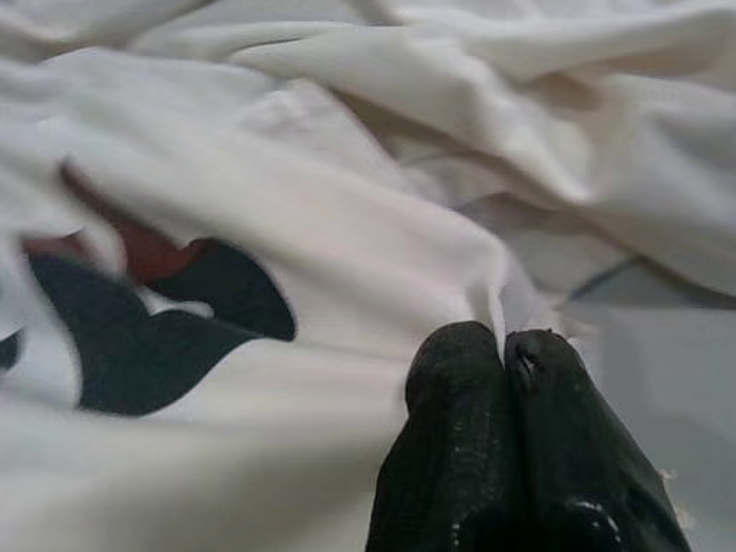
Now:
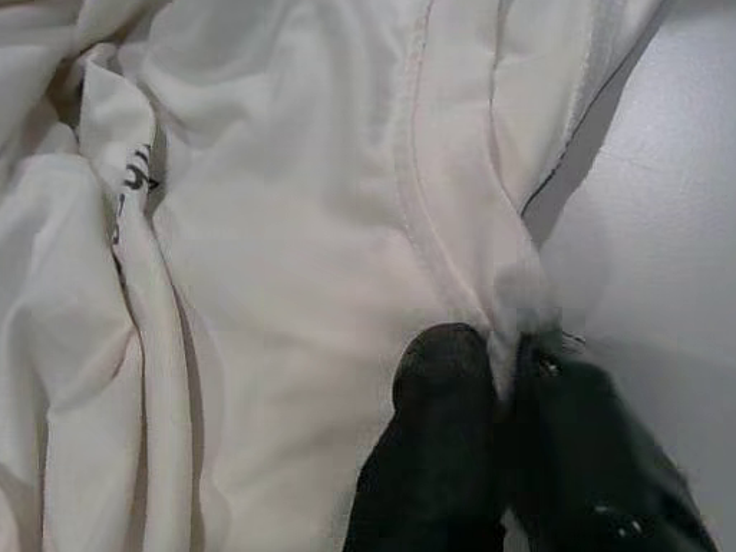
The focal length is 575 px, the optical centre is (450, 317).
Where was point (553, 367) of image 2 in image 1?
on the gripper
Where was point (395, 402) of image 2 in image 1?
on the gripper
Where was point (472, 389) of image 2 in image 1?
on the gripper
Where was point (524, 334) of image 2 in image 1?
on the gripper
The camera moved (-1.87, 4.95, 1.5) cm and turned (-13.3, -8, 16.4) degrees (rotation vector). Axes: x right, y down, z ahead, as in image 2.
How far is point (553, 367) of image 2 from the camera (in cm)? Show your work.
Match in image 1: it moves with the camera, so can't triangulate
Estimated depth ≈ 8.7 cm
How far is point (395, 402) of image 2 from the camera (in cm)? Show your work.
Match in image 1: it moves with the camera, so can't triangulate
Estimated depth ≈ 8.0 cm
